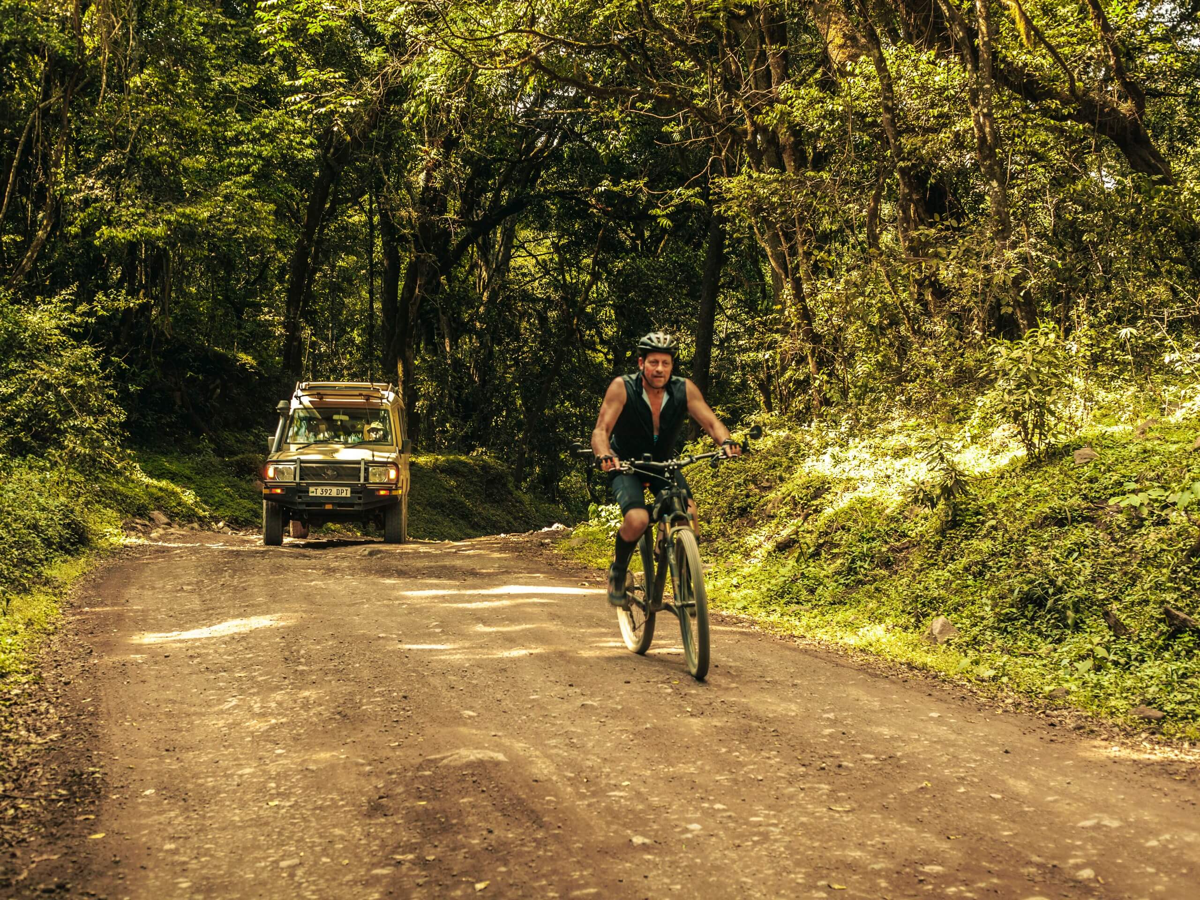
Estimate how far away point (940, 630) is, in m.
8.047
